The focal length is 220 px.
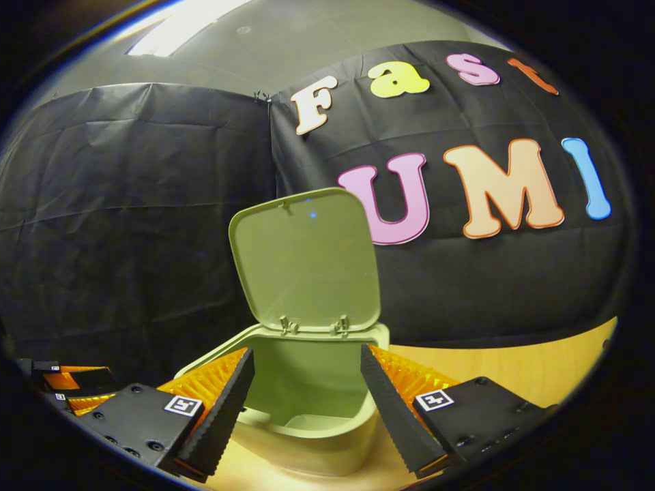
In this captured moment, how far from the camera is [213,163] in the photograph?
0.871 metres

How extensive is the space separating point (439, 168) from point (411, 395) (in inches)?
29.18

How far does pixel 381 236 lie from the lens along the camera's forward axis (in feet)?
2.612

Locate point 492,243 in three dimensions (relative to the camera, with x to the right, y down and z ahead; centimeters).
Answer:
(50.4, -2.4, 55.2)

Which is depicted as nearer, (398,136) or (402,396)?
(402,396)

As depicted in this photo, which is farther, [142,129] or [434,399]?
[142,129]

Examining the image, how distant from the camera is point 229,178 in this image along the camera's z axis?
3.038 ft

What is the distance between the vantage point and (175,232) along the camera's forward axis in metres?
0.759

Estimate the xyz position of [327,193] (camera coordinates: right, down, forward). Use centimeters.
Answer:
(0.2, -7.7, 28.3)

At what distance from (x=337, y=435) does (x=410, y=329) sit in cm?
72.7

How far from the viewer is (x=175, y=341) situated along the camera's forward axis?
0.699m

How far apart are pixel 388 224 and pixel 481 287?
0.401 metres

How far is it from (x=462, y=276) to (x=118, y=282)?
4.058 ft

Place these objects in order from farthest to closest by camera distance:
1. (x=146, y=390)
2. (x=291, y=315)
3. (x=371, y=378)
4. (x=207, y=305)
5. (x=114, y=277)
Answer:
(x=207, y=305) > (x=114, y=277) > (x=291, y=315) > (x=371, y=378) > (x=146, y=390)

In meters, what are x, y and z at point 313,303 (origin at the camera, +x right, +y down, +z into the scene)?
(-0.020, 0.098, 0.330)

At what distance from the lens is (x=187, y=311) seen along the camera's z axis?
0.761 meters

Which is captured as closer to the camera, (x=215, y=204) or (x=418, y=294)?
(x=418, y=294)

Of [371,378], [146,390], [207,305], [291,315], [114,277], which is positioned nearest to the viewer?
[146,390]

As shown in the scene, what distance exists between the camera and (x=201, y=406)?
0.182 feet

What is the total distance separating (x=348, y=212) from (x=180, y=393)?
0.269 metres

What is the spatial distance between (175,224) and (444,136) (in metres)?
1.062

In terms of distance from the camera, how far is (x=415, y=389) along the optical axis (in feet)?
0.265

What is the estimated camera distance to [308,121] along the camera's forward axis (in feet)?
3.031
